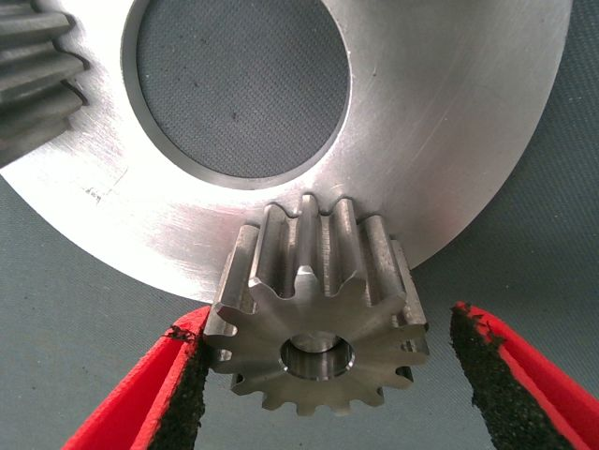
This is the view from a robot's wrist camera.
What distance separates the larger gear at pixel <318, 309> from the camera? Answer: 72 mm
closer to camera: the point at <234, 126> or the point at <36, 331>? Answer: The point at <234, 126>
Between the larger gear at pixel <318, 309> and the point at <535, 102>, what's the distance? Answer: 66 mm
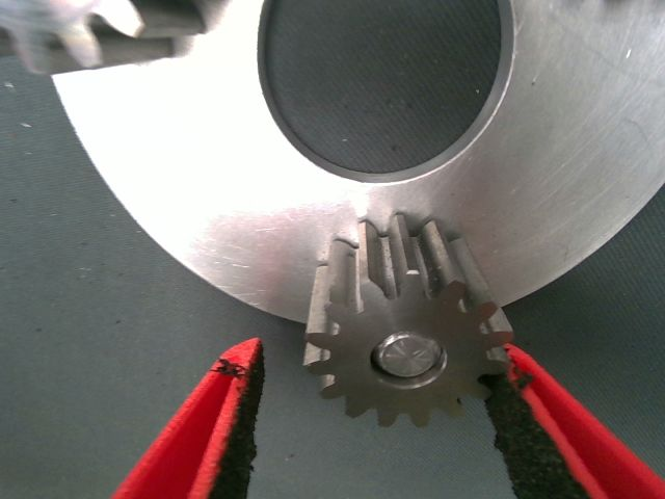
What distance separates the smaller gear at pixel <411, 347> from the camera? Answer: 81 mm
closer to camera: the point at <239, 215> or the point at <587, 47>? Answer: The point at <587, 47>
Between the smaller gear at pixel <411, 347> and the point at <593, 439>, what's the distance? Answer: 33 mm
